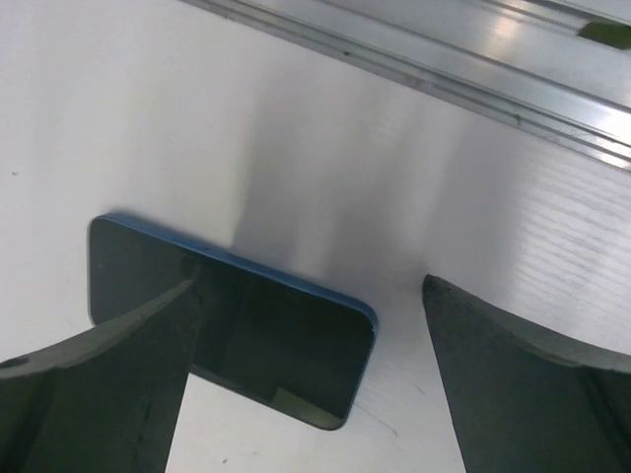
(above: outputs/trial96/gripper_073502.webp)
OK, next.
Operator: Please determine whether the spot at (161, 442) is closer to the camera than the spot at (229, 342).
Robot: Yes
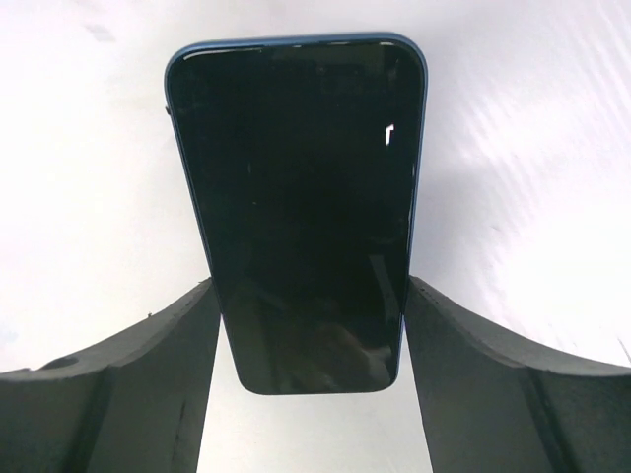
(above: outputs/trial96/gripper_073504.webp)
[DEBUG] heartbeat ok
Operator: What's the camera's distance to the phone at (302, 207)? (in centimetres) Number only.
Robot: 12.1
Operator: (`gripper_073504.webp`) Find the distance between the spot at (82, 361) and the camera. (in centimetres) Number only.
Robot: 7.5
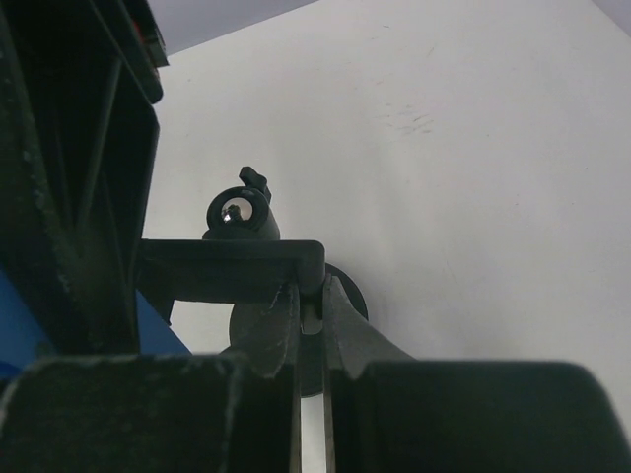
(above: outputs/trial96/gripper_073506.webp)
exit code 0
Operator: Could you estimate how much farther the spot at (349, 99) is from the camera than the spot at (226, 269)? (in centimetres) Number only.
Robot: 28.3
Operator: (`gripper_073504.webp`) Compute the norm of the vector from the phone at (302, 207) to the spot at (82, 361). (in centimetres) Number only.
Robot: 7.1
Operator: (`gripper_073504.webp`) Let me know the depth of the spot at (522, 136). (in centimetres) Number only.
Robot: 16.0
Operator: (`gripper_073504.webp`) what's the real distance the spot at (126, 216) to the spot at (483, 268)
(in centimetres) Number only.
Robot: 19.7
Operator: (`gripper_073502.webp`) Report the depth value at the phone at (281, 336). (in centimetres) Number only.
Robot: 17.4
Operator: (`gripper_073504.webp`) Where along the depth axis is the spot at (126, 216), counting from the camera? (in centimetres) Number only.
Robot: 22.4
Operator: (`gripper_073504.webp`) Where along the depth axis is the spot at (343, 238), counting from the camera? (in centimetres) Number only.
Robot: 12.7
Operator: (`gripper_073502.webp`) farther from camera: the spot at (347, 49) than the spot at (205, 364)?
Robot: No
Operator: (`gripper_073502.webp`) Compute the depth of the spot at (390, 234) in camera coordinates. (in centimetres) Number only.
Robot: 14.7
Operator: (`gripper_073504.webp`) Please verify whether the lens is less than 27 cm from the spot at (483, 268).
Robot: Yes
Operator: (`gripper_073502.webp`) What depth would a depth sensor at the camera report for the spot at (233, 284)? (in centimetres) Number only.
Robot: 17.3
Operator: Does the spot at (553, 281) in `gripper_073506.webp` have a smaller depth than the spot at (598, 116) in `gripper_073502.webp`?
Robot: No
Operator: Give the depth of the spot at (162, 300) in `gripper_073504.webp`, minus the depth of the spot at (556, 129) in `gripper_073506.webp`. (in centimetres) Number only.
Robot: -12.2
